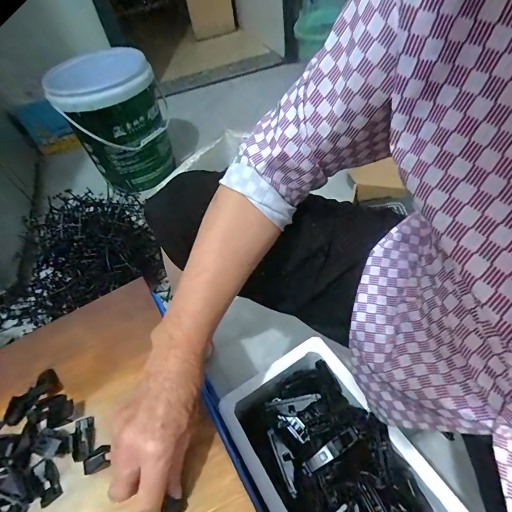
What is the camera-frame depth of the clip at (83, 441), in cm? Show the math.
Edge pixels: (83, 417), (83, 461)
Real size across the line of sight ≈ 4.6 cm
Size in pixels = 461 - 417 = 44 px
Focal length ≈ 330 px
Distance = focal length × real size / size in pixels = 330 × 4.6 / 44 = 34.5 cm
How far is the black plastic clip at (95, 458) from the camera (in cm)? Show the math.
Edge pixels: (83, 464), (110, 450)
Real size across the line of sight ≈ 3.1 cm
Size in pixels = √((110 - 83)² + (464 - 450)²) = 30 px
Distance = focal length × real size / size in pixels = 330 × 3.1 / 30 = 34.1 cm
